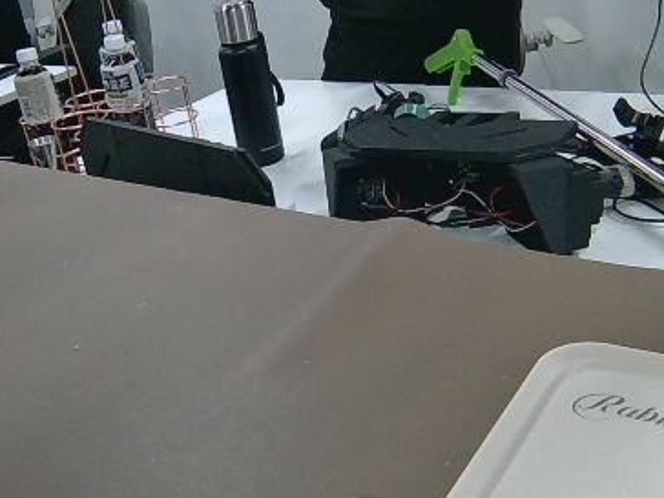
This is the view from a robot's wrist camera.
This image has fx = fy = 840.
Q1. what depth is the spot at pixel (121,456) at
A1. 542 millimetres

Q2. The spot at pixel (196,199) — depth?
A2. 920 millimetres

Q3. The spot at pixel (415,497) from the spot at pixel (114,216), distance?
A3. 558 millimetres

